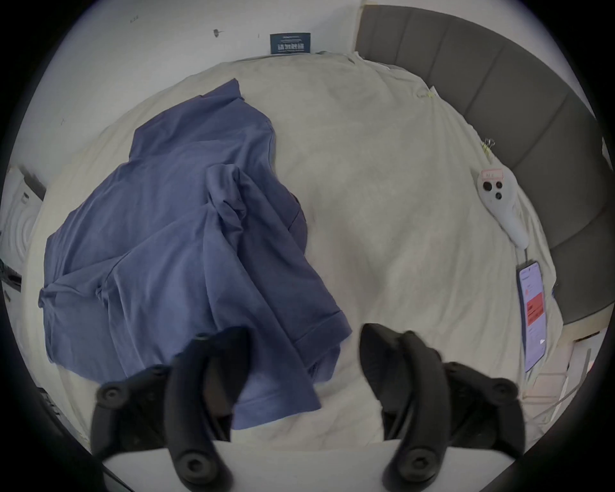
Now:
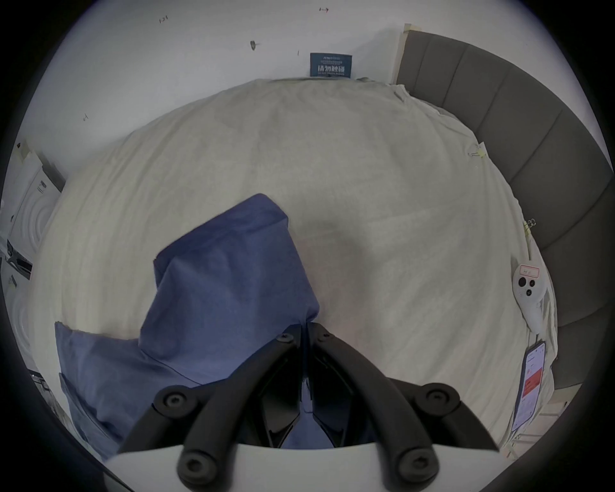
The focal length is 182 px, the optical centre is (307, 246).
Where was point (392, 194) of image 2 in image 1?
[325, 115]
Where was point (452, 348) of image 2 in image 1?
[410, 237]
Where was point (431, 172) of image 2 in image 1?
[370, 103]
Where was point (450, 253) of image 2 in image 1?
[388, 152]
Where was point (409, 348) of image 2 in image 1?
[350, 229]
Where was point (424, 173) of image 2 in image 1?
[362, 103]
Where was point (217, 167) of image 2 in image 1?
hidden
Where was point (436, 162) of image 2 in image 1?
[377, 97]
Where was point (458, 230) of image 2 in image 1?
[397, 138]
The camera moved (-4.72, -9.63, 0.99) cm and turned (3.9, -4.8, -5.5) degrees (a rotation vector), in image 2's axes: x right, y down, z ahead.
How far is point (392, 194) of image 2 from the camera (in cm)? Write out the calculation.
Same point in image 1: (325, 115)
Lens distortion: too large to triangulate
Depth ≈ 20.7 cm
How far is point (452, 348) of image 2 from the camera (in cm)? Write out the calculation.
Same point in image 1: (410, 237)
Lens distortion: too large to triangulate
Depth ≈ 13.2 cm
